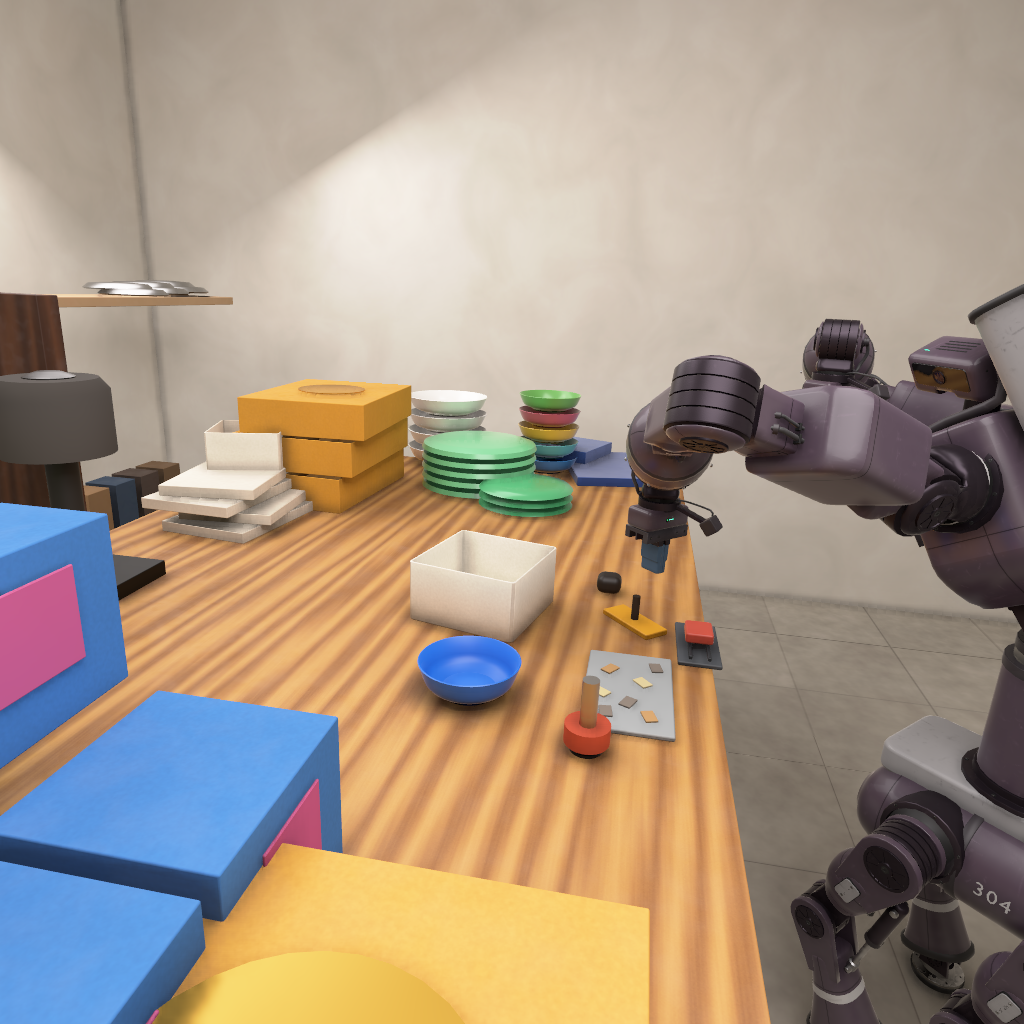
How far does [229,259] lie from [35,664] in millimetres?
3234

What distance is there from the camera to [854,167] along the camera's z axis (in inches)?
111.15

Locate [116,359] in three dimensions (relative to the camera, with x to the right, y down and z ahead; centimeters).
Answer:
(-183.5, -70.7, 333.1)

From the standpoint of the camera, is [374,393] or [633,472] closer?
[633,472]

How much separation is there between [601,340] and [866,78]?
138.0 cm

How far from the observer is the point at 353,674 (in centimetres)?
108.2

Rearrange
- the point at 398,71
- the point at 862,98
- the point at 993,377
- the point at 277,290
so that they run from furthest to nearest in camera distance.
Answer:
the point at 277,290, the point at 398,71, the point at 862,98, the point at 993,377

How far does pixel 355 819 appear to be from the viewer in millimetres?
789

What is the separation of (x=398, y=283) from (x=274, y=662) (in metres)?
2.522

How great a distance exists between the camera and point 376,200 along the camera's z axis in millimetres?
3192

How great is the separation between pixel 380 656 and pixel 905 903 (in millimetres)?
925

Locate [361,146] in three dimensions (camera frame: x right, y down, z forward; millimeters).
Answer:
(-658, -1598, 3139)

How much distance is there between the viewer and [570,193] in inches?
119.61

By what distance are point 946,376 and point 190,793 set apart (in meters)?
1.134

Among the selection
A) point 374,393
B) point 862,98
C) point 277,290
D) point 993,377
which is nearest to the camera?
point 993,377

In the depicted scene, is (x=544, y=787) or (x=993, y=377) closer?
(x=544, y=787)

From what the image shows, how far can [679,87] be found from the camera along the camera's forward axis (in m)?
2.855

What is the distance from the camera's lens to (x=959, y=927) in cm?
144.4

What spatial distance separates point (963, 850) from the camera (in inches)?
43.56

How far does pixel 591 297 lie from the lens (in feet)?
10.305

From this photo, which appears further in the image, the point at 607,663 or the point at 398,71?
the point at 398,71

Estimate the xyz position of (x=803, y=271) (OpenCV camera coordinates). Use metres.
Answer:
(1.202, -0.991, 2.960)

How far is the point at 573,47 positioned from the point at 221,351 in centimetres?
209.3
